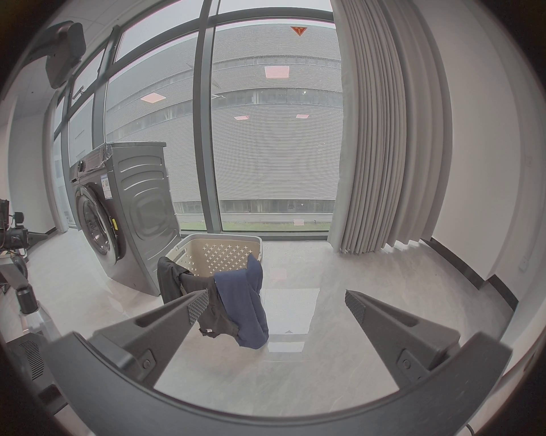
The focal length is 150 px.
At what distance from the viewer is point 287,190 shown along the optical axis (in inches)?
46.75

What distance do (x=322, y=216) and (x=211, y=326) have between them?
112.9 cm

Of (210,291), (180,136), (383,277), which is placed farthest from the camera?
(180,136)

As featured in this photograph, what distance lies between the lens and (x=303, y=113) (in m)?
0.949

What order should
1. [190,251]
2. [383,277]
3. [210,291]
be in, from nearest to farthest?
[210,291] → [190,251] → [383,277]

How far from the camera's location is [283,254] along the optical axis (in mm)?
1085

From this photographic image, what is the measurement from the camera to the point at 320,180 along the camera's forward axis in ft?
3.753

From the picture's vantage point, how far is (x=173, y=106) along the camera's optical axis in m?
0.898

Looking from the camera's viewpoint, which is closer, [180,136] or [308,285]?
[308,285]

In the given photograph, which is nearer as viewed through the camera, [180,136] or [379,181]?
[379,181]

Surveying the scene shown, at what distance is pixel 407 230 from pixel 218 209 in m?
1.658

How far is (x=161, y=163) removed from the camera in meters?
0.701

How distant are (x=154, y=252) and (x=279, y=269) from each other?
29.46 inches

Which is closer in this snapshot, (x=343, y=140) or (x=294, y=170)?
(x=343, y=140)

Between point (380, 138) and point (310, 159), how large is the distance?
0.523 m

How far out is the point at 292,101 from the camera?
91.6cm

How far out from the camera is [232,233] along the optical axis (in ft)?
4.269

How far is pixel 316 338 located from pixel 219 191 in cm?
120.8

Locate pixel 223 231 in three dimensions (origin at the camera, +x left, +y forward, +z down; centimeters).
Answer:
(47.1, 134.6, 12.3)

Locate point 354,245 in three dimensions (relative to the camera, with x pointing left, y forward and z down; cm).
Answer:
(-59.2, 99.3, 20.0)

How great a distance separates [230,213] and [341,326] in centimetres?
114.5

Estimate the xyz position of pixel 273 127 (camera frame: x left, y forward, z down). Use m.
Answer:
(-0.002, 1.000, -0.678)

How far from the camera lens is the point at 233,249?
684 millimetres
